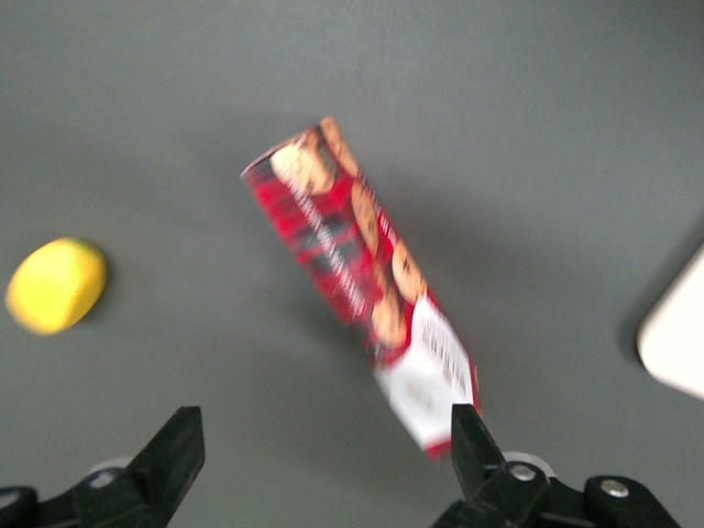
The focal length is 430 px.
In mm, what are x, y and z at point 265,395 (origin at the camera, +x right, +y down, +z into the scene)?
(-79, 111, 377)

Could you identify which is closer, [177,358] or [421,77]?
[421,77]

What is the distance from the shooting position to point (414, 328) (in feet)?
0.906

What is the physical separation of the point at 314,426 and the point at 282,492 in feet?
0.289

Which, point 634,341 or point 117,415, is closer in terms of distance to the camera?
point 634,341

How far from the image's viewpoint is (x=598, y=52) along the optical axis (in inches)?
10.35

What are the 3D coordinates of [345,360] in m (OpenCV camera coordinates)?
(-0.008, 0.076, 0.359)

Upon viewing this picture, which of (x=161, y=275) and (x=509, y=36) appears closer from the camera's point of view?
(x=509, y=36)

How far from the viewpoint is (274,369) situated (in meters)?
0.367

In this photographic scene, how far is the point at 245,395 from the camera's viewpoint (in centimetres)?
37.9

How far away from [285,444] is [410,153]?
0.283 m

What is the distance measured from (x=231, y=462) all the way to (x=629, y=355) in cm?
36.2

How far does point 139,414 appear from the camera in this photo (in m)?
0.397

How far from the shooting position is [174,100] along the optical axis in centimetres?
29.3

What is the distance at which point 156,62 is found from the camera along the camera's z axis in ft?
0.933

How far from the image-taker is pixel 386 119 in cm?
28.5

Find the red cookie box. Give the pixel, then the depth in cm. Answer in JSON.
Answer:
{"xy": [363, 297], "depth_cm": 24.8}

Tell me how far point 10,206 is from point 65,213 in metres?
0.044
